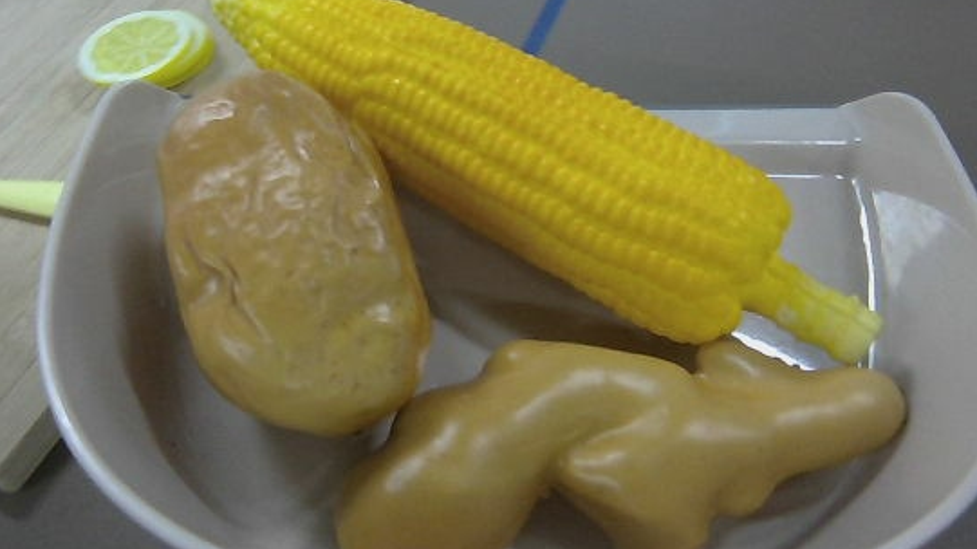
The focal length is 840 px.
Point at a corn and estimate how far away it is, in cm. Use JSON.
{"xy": [605, 194], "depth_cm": 19.7}
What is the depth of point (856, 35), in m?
0.418
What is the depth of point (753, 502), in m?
0.178
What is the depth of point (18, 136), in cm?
41.1
